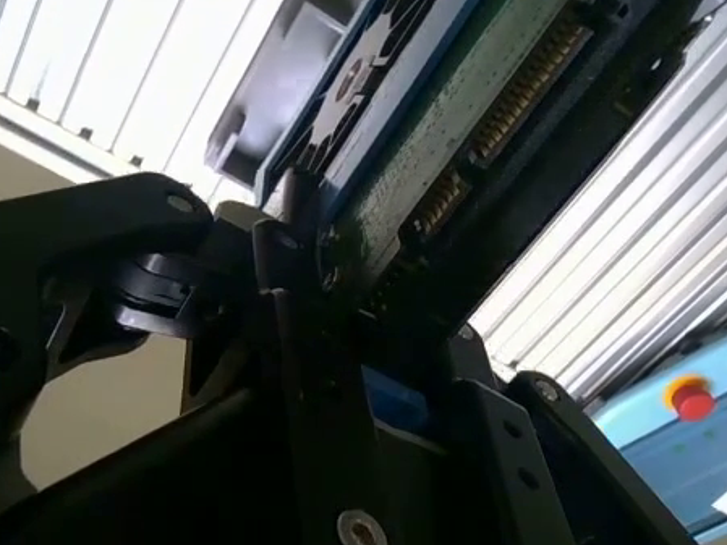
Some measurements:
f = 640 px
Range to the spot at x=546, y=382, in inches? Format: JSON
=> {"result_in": 4.9}
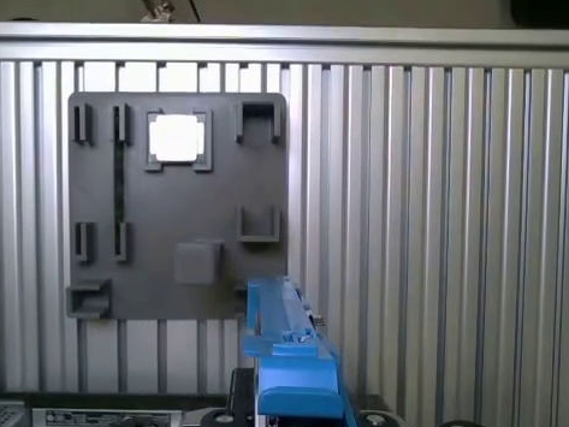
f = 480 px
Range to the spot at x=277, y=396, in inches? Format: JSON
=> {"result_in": 4.4}
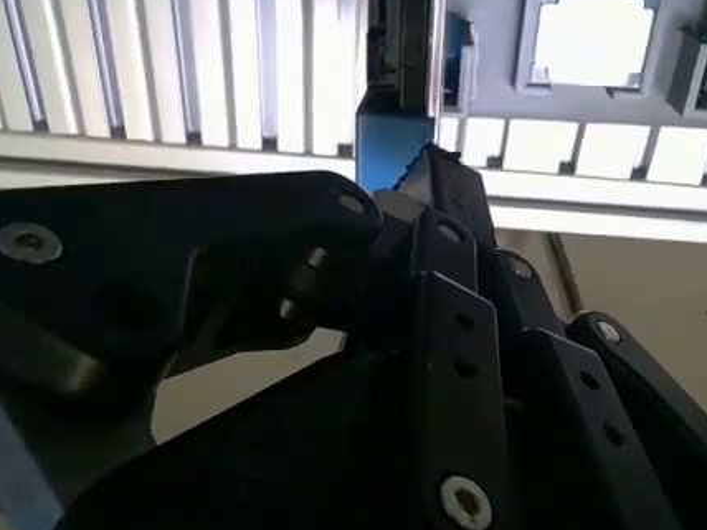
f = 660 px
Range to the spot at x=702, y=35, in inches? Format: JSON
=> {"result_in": 11.1}
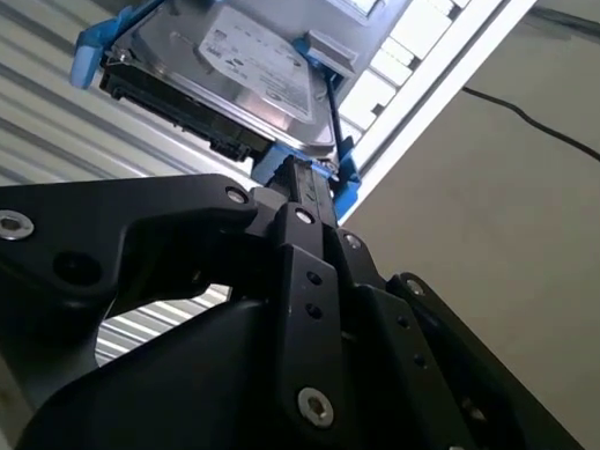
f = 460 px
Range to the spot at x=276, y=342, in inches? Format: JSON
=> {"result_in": 3.0}
